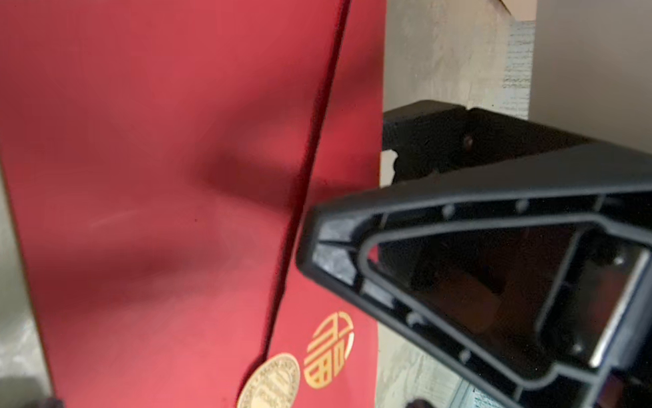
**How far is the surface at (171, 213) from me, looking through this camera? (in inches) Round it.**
4 in.

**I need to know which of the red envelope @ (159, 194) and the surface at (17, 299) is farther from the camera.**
The red envelope @ (159, 194).

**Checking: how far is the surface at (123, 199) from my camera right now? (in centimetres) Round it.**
9 cm.

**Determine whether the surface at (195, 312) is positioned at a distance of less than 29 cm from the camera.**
Yes.

